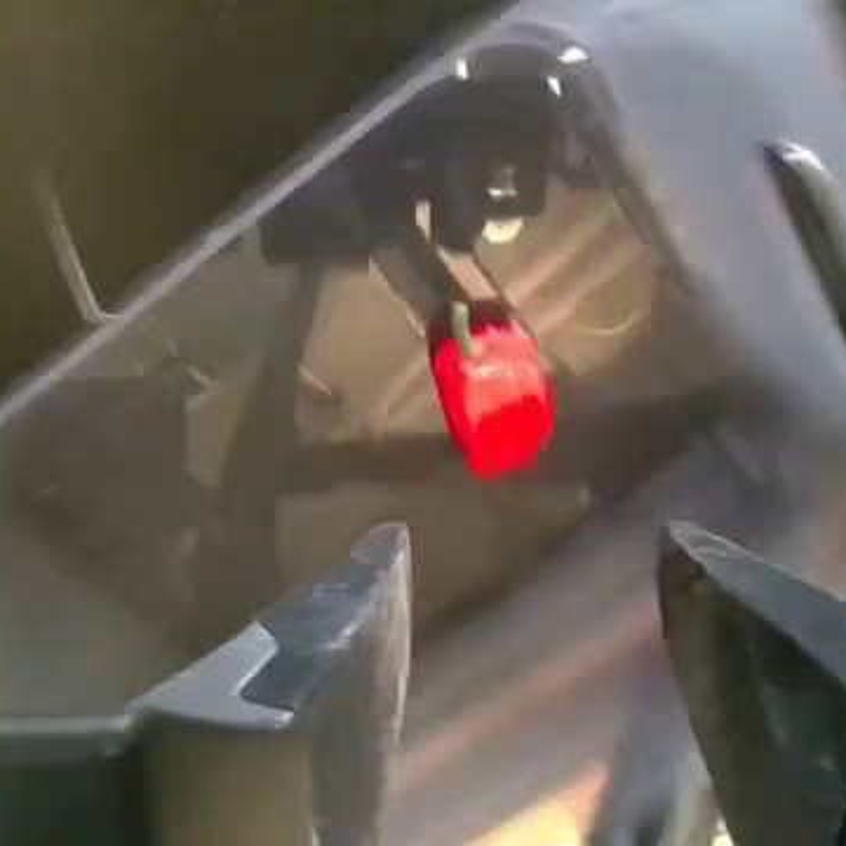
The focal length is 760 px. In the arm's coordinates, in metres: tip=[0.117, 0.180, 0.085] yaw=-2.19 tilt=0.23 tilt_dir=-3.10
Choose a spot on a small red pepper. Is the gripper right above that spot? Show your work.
Small red pepper: pixel (487, 356)
Spot straight below the gripper: (478, 334)
Gap right in the picture ≈ 0.002 m
Gap up in the picture ≈ -0.004 m
Picture right, in the arm's axes = (cos(yaw), sin(yaw)) = (cos(-2.19), sin(-2.19)) = (-0.580, -0.814)
Picture up, in the arm's axes = (-sin(yaw), cos(yaw)) = (0.814, -0.580)
Move = gap right × picture right + gap up × picture up = 0.002 × (-0.580, -0.814) + (-0.004) × (0.814, -0.580) = (-0.004, 0.001) m
Target = tip + move = (0.117, 0.180) + (-0.004, 0.001) = (0.113, 0.181) m
Distance to move = √((-0.004)² + 0.001²) = 0.004 m
Lined up (within 0.02 m)? 0.004 < 0.02, so yes
